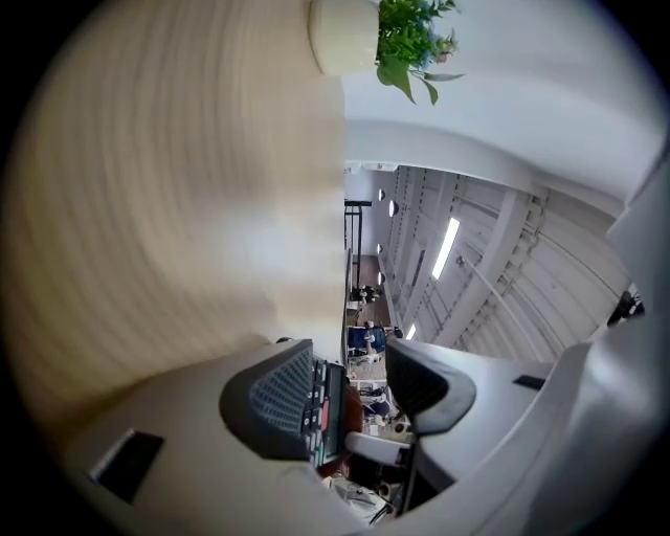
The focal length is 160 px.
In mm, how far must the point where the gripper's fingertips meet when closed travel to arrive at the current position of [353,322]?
1379

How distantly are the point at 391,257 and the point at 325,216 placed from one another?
5298 millimetres

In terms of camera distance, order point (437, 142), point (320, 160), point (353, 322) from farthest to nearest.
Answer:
point (353, 322) → point (437, 142) → point (320, 160)

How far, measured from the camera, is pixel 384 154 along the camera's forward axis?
98.1 cm

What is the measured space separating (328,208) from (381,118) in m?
0.888

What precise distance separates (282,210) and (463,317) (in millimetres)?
3227

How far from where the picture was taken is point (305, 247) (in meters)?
0.184

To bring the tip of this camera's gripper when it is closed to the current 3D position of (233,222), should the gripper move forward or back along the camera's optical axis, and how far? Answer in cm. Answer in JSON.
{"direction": "back", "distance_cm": 4.5}

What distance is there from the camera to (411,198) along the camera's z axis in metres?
4.375

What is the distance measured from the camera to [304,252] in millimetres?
180

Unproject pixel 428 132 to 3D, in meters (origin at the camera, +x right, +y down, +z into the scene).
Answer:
(0.578, -0.926, 0.844)

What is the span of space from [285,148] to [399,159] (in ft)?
3.901

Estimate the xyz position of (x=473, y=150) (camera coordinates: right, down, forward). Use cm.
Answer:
(98.3, -87.8, 85.6)

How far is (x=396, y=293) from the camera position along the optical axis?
5.179 m

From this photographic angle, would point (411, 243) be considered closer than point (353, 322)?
No

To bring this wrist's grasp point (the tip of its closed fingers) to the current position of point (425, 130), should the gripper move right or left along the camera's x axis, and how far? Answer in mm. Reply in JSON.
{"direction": "right", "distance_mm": 537}

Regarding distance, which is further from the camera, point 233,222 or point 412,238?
point 412,238

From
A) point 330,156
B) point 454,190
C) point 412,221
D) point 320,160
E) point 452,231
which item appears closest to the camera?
point 320,160

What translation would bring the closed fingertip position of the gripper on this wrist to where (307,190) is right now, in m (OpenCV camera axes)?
(-0.055, -0.140, 0.063)

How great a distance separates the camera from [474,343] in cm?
214.6

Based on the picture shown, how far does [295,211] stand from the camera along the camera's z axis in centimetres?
14.5

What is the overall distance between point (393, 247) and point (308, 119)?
5389 mm

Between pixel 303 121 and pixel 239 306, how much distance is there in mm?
179

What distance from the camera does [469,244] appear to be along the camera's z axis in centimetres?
250.0

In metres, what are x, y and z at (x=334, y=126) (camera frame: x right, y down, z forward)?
(-0.029, -0.324, 0.301)

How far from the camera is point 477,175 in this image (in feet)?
3.182

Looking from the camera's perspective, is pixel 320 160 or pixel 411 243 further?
pixel 411 243
